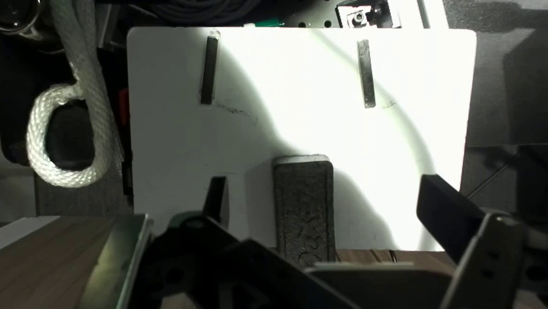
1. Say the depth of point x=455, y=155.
It's 31.7 cm away.
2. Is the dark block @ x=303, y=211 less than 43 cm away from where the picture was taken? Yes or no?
yes
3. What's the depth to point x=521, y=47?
Close to 34.6 cm.
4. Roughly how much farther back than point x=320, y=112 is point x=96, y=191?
Estimated 94.8 cm.
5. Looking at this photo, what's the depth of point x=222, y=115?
I'd say 31.3 cm.
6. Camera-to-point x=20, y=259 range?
Approximately 89.4 cm.
